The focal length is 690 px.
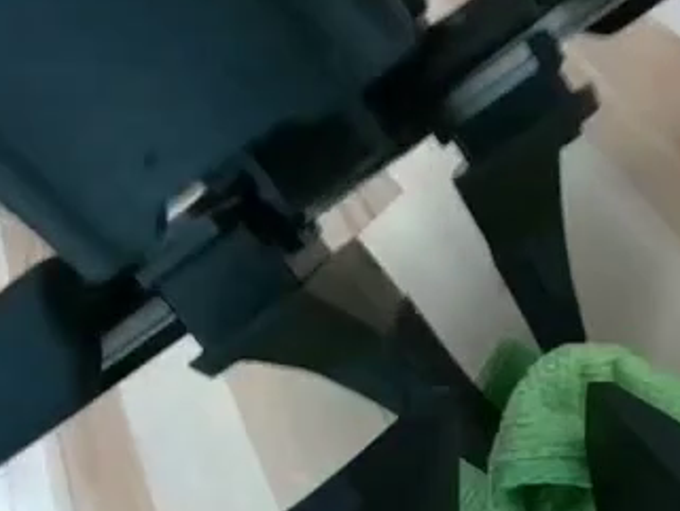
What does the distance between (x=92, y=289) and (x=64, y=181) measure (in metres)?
0.057

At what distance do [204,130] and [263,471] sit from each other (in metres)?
0.151

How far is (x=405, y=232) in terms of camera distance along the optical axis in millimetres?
216

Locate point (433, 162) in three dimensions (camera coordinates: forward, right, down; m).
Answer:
(0.219, 0.030, -0.030)

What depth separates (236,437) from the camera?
225 millimetres

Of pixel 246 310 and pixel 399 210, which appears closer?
pixel 246 310

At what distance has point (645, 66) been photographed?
185 mm

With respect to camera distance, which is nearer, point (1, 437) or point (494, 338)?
point (1, 437)

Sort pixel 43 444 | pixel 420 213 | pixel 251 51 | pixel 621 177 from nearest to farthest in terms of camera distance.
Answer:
1. pixel 251 51
2. pixel 621 177
3. pixel 420 213
4. pixel 43 444

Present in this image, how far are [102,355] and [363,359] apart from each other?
0.165 ft

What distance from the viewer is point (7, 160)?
0.280 feet

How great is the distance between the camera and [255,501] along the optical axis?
0.211 metres

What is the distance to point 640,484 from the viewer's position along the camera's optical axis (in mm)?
75

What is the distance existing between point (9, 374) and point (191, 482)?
107mm

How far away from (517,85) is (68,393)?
100mm

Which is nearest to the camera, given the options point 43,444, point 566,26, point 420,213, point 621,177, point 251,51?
point 251,51

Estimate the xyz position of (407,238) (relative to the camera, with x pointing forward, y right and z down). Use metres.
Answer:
(0.214, 0.022, -0.005)

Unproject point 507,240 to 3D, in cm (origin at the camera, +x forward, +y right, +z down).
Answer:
(13.4, 3.4, -0.3)

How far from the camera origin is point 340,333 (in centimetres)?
13.9

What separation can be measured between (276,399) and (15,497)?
13.0 centimetres

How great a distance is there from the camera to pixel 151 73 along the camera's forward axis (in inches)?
3.19

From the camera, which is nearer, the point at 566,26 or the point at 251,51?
the point at 251,51

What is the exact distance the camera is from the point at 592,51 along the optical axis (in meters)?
0.198
